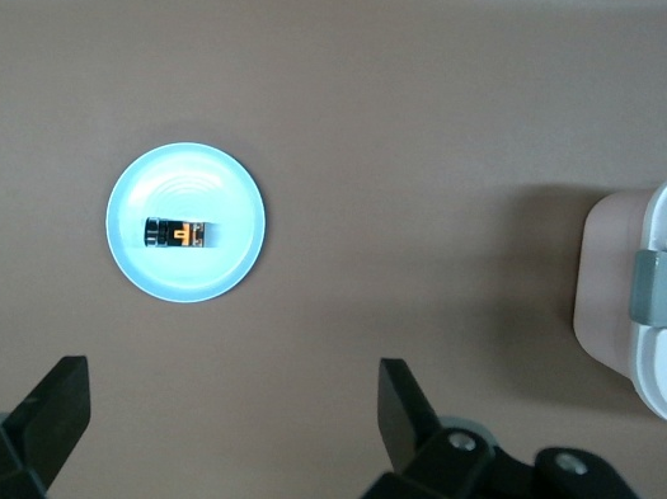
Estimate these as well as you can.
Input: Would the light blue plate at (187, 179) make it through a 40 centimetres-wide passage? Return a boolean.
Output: true
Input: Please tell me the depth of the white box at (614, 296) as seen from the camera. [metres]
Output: 0.475 metres
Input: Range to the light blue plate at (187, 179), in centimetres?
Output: 58.6 centimetres
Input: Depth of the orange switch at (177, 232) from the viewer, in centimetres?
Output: 55.3 centimetres
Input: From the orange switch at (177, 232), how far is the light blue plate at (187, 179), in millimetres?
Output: 70 millimetres
